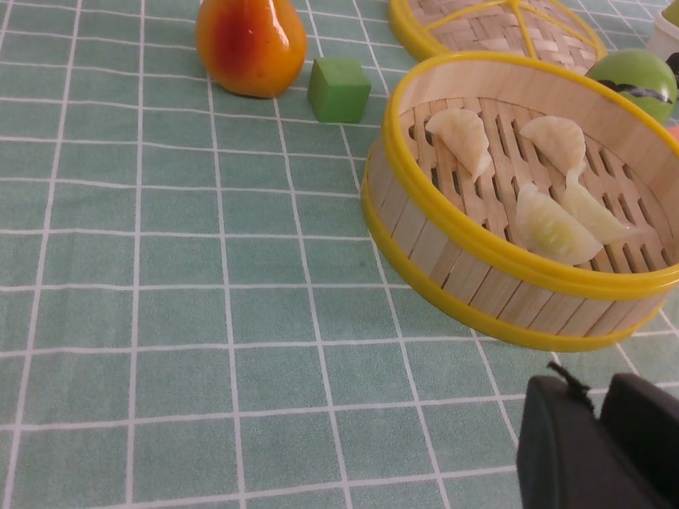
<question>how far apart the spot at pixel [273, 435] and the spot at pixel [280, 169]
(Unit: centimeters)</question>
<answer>19.6cm</answer>
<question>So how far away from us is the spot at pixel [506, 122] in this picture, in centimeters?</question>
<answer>48.5cm</answer>
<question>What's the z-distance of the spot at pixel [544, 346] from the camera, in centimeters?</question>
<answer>38.5cm</answer>
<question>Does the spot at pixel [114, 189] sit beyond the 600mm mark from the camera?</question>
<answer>no</answer>
